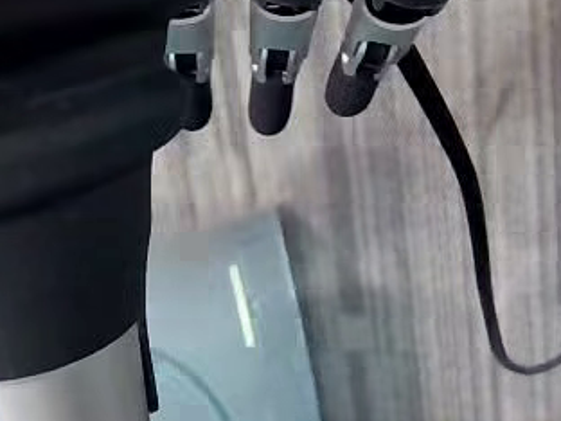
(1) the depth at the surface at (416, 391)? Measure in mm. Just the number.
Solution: 632
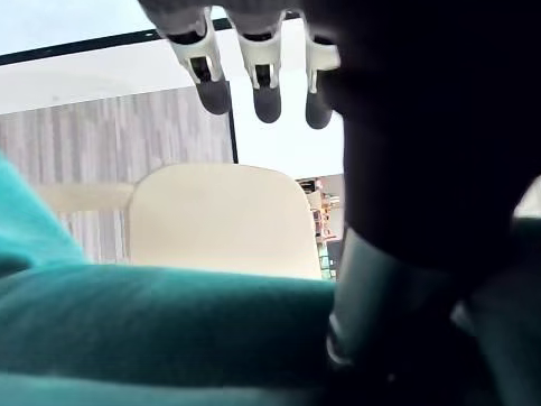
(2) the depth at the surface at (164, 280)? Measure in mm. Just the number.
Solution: 85
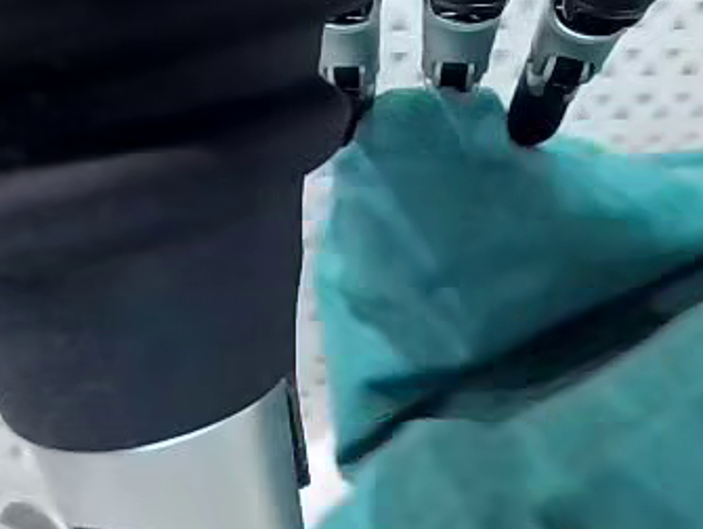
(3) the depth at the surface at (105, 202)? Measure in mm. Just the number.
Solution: 48
